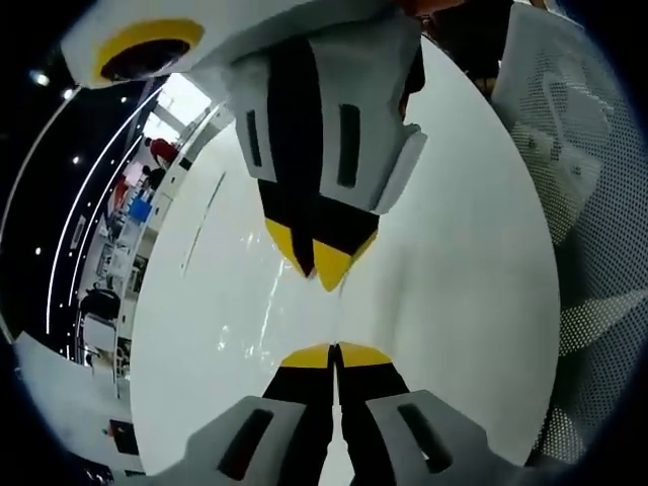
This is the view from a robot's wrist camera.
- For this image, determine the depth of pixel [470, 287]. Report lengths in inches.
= 5.2
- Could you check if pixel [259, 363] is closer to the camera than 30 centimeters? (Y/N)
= Y.
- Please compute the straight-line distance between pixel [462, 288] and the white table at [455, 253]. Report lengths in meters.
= 0.029
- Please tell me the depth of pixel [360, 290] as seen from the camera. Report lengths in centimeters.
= 17.9
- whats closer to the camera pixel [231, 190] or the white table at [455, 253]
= white table at [455, 253]
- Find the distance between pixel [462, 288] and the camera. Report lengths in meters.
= 0.134
